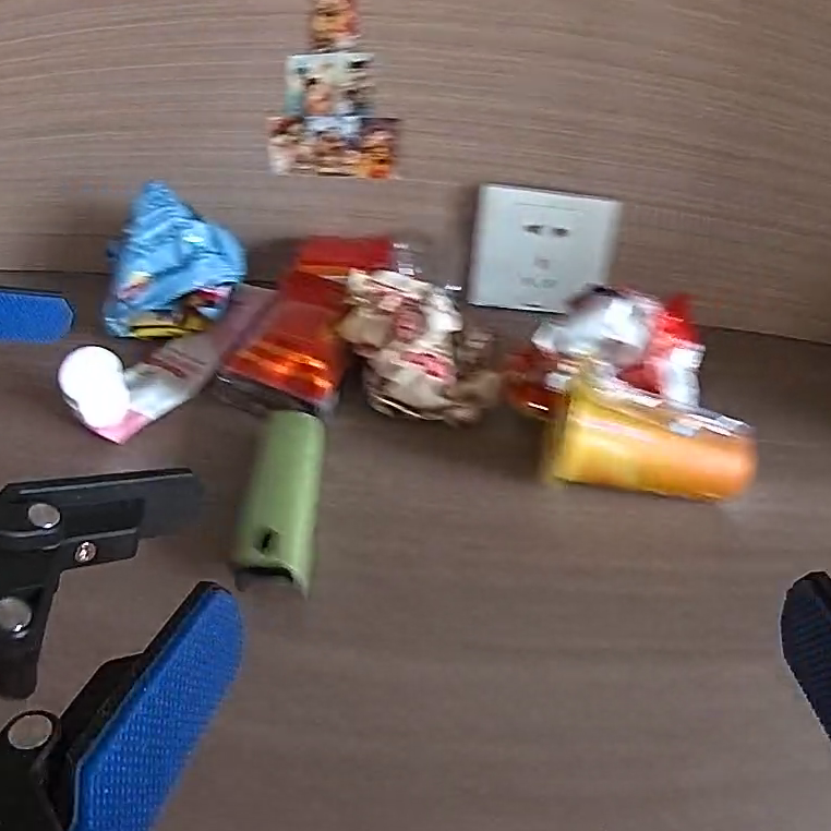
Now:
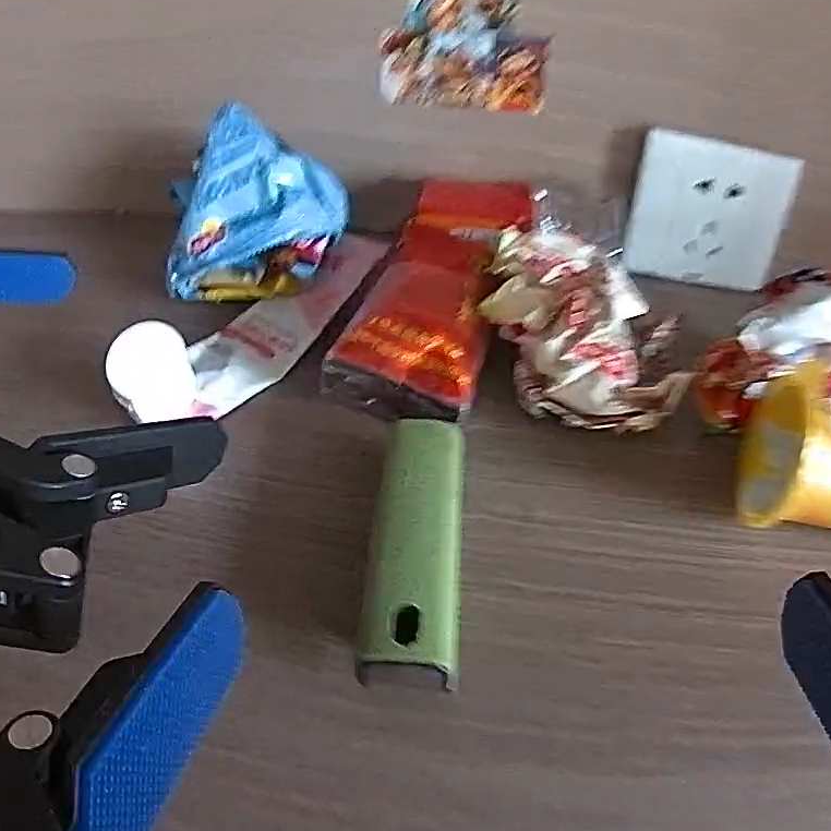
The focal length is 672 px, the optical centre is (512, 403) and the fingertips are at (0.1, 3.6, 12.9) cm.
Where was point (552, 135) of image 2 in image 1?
[407, 196]
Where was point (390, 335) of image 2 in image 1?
[267, 353]
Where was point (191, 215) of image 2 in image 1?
[122, 270]
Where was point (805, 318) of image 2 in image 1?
[590, 323]
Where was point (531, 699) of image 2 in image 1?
[368, 612]
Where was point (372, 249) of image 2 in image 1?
[264, 294]
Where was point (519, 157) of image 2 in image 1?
[382, 215]
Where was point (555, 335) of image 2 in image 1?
[390, 347]
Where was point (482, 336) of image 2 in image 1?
[341, 353]
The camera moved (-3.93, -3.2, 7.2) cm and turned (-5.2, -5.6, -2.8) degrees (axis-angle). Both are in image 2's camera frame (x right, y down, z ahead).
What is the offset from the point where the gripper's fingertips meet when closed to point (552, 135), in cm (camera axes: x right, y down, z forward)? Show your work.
Same point in image 1: (407, 196)
Lens distortion: too large to triangulate
Depth by eye: about 32.7 cm
Right of the camera: about 2.1 cm
Down from the camera: about -13.8 cm
Offset = (right, down, depth) - fingertips = (2.1, -13.8, 32.7) - (0.1, 3.6, 12.9) = (2.0, -17.4, 19.8) cm
If I closed now, would that point be between the fingertips? no
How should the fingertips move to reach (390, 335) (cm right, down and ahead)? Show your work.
Same point in image 1: (267, 353)
Lens distortion: small
Without the rotation = (267, 353) rotated by (5.2, 5.6, 2.8) degrees = (341, 283)
Disparity in y = 283 - 335 = -52 px
Pixels from centre = 283 - 403 = -120 px
Depth = (focal length * move down - pixels from centre * move ahead) / disparity = (672 * (-3.2) - (-120) * 7.2) / (-52) = (-2150.4 - (-864)) / (-52) = -1286.4 / (-52) = 24.7 cm
Right of the camera = (x - centre x) * depth / focal length = (390 - 512) * 24.7 / 672 = -4.5 cm
Down from the camera = (y - centre y) * depth / focal length = (335 - 403) * 24.7 / 672 = -2.5 cm
Offset = (right, down, depth) - fingertips = (-4.5, -2.5, 24.7) - (0.1, 3.6, 12.9) = (-4.6, -6.1, 11.8) cm
If I closed now, would that point be between the fingertips? no
